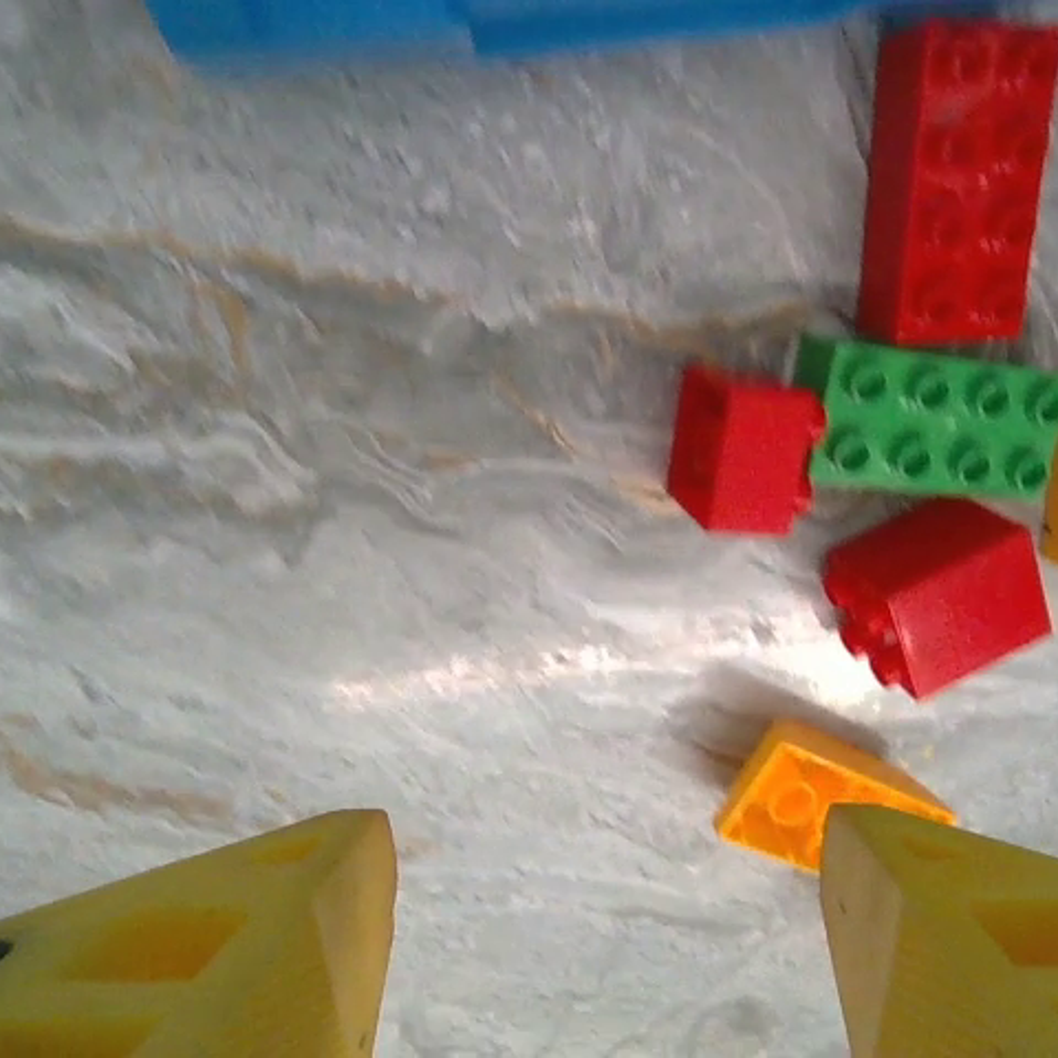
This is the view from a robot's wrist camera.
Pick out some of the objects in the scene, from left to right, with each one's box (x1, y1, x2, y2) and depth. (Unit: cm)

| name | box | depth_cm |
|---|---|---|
| red toy brick | [666, 364, 824, 536] | 17.9 |
| orange toy brick | [714, 721, 954, 871] | 22.6 |
| red toy brick | [822, 498, 1051, 699] | 20.2 |

